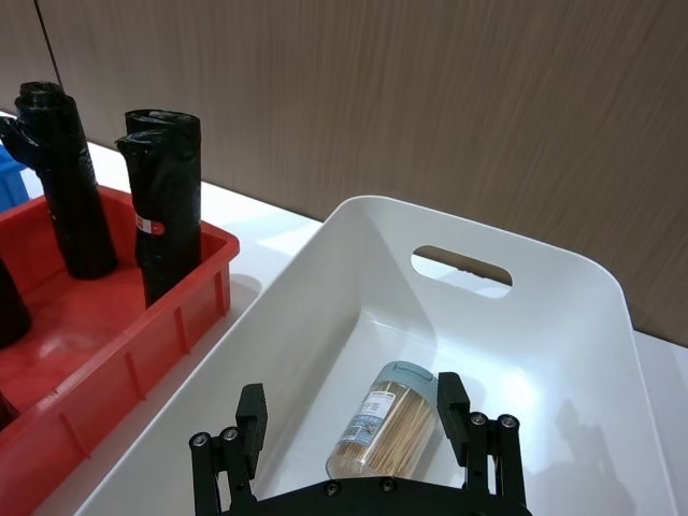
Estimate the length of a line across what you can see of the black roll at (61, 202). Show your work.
True span ≈ 15.8 cm
Endpoints: (27, 83), (83, 278)
Span in pixels = sqrt((83 - 27)^2 + (278 - 83)^2) = 203 px
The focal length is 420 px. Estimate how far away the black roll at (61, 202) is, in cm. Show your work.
Distance = focal length * true span / span in pixels = 420 * 15.8 / 203 = 32.7 cm
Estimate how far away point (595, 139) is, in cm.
32.8
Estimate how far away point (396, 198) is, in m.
0.437
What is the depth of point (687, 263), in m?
0.347
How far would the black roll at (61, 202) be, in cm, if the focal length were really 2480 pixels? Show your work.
Distance = focal length * true span / span in pixels = 2480 * 15.8 / 203 = 193.0 cm
